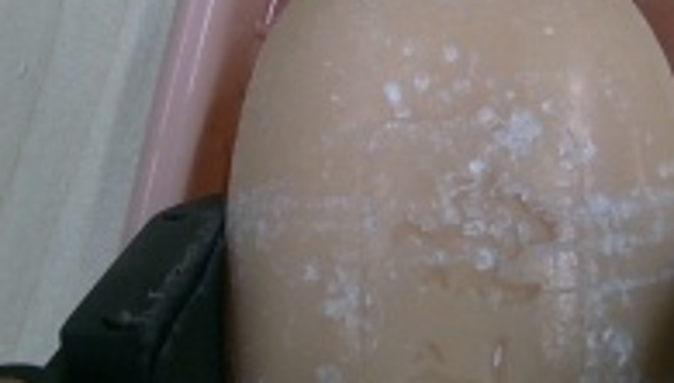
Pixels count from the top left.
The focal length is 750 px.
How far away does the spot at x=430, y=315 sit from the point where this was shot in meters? 0.073 m
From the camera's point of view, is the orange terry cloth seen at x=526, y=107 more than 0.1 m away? I can't spot any orange terry cloth.
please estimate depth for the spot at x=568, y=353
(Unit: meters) 0.072 m
